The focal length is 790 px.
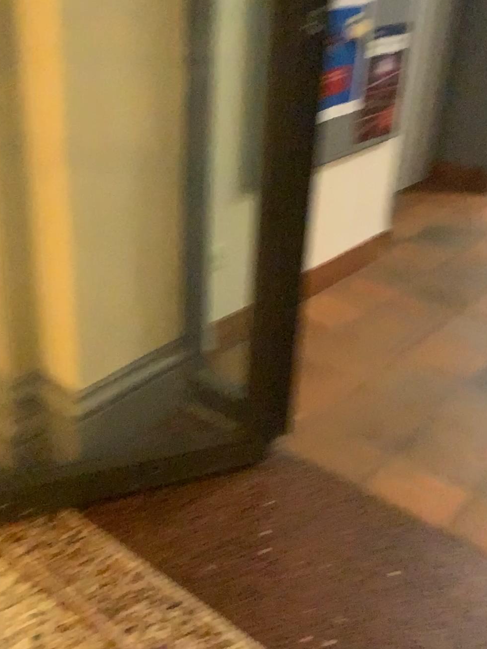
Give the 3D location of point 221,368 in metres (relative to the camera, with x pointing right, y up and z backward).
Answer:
(-0.07, -0.14, -2.43)

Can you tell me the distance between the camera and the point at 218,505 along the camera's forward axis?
2.05 meters

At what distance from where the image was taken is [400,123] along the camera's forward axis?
3.38m

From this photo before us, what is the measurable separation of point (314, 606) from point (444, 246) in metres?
2.27

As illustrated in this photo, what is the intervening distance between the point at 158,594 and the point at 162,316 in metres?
0.82

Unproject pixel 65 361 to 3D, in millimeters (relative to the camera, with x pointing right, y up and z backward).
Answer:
(-462, -96, -2075)

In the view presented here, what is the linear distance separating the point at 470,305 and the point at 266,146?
1657 mm

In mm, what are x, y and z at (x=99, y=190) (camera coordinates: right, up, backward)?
(-346, 322, -1903)

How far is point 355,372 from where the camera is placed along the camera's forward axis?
265cm

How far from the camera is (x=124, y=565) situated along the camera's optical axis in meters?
1.86

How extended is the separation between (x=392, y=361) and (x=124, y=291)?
1055 millimetres

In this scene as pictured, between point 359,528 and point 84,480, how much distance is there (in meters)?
0.70

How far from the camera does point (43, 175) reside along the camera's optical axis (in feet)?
6.05

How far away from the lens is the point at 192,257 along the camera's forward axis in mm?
2209

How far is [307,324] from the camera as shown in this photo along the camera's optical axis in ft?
9.57

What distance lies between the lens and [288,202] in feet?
6.15

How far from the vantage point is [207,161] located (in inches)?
69.4

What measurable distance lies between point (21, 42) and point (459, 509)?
5.14ft
